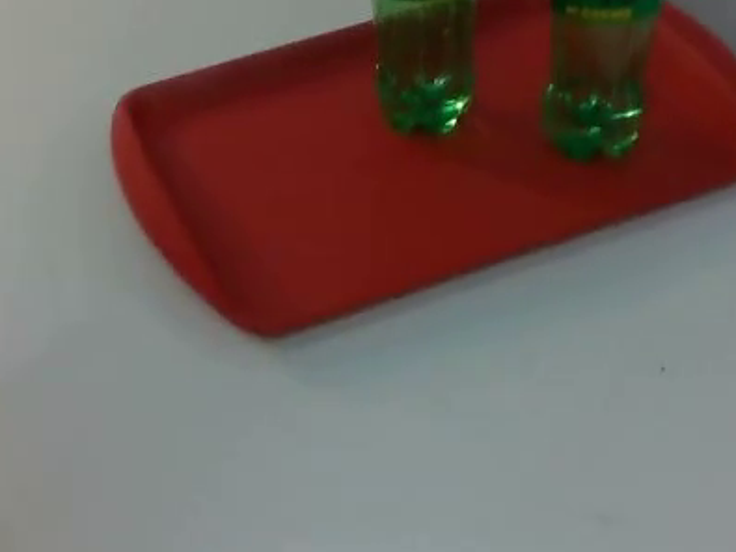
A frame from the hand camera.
Question: how far is the bottles at (423, 15) from the tray at (274, 198) in real life
I need it in cm. Number only.
Answer: 13.7

Question: Quick one: depth of point (258, 357) in cm? Number only.
Answer: 59.4

Question: What's the distance from my viewpoint to the tray at (274, 198) in cm? Number only.
Answer: 68.6

Question: What distance is the bottles at (423, 15) from the camera at in cm? Number only.
Answer: 66.8

Question: Distance from camera to point (25, 474): does it exceed 90 centimetres?
Answer: no

